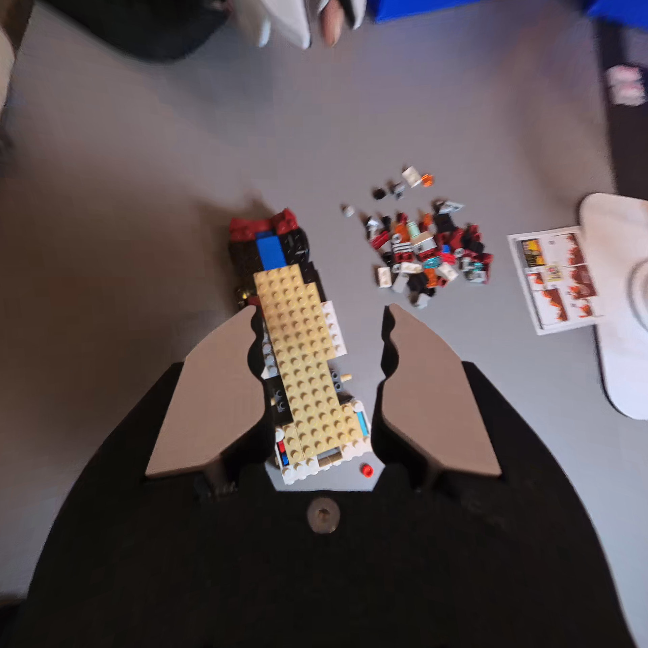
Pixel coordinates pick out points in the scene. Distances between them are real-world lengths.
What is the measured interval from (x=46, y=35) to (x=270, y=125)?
0.179 meters

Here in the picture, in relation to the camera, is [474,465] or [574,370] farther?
[574,370]

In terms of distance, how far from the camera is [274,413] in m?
0.185

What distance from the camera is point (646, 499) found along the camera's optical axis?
0.774 ft

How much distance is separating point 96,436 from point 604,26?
0.681m

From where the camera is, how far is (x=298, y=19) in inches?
5.11

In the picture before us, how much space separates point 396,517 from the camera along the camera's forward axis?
4.9 centimetres

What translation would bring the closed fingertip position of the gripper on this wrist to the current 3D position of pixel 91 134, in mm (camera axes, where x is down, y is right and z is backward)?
(-135, -175, -61)

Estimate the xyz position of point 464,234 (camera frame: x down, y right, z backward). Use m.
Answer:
(-0.081, 0.127, -0.246)

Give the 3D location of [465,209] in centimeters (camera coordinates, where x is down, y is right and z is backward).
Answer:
(-10.8, 13.3, -25.6)

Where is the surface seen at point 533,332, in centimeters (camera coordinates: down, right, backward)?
(0.7, 18.9, -24.6)

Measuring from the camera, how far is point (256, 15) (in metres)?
0.147

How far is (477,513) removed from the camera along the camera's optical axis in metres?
0.053

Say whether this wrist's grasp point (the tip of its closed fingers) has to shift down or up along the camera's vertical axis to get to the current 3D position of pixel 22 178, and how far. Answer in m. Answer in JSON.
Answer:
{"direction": "up", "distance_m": 0.094}

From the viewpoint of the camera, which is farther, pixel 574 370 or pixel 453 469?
pixel 574 370

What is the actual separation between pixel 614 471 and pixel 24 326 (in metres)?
0.467

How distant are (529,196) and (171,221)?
0.332m

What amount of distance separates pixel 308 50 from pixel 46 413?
1.179ft

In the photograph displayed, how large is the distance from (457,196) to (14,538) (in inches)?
15.85

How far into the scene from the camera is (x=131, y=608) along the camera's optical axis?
0.039m

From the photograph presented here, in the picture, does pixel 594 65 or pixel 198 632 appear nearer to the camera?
pixel 198 632

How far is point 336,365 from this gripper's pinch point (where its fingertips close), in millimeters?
77

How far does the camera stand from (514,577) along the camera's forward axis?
0.042m

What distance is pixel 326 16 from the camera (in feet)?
0.546

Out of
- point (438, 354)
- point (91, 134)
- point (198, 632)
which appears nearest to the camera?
point (198, 632)

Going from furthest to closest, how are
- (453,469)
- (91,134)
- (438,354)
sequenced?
(91,134) > (438,354) > (453,469)

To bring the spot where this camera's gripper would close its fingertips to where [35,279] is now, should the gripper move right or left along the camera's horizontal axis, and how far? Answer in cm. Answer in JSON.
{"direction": "left", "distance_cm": 19.3}
